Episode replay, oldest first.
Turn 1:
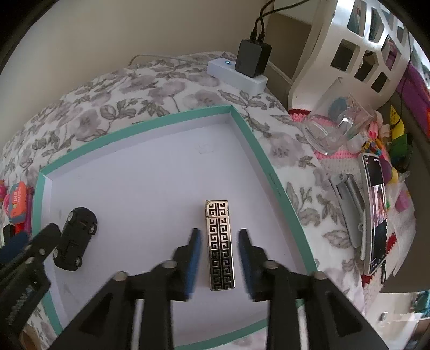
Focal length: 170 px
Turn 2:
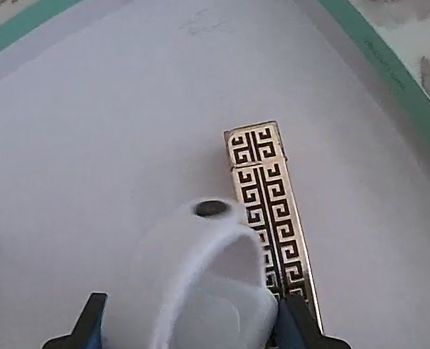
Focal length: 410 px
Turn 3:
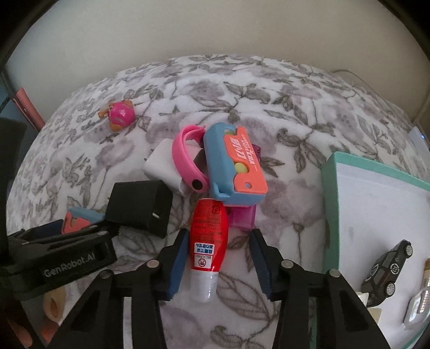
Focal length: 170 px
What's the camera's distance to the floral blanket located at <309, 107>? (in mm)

184 millimetres

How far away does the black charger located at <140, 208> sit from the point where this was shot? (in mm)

114 millimetres

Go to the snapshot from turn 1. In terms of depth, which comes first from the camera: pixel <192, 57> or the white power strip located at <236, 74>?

The white power strip located at <236, 74>

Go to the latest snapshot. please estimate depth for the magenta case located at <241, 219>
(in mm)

123 millimetres

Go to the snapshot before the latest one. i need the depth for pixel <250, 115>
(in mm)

170 millimetres

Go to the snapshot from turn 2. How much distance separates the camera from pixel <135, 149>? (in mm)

173 millimetres

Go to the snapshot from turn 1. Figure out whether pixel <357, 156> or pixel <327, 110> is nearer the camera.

Pixel <327, 110>

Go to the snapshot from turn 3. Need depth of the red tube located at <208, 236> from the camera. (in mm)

110 millimetres

